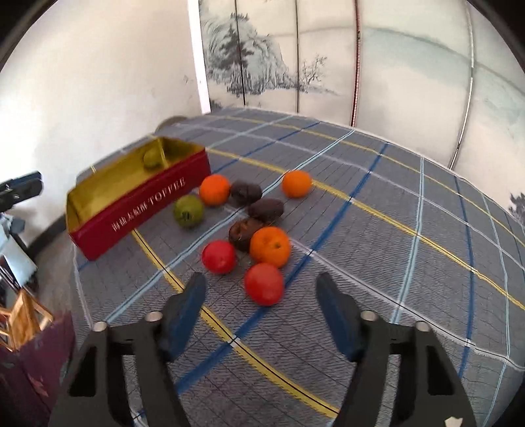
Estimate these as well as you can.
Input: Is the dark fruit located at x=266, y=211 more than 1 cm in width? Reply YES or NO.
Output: YES
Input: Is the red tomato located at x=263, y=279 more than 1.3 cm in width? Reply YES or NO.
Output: YES
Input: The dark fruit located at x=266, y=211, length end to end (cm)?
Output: Approximately 3.8 cm.
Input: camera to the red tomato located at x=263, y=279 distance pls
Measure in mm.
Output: Estimated at 147 mm.
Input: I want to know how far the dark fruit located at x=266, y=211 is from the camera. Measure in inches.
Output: Roughly 8.2 in.
